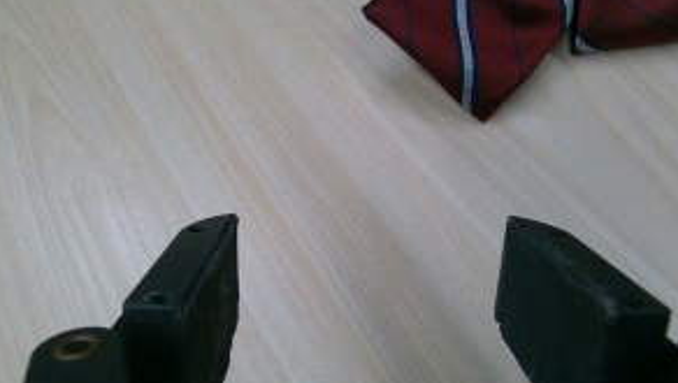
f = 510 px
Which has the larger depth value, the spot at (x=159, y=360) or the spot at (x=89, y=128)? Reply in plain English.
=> The spot at (x=89, y=128), by depth.
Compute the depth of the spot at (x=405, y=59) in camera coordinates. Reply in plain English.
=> 20.6 centimetres.
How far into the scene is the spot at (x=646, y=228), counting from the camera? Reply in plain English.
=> Close to 17.2 centimetres.
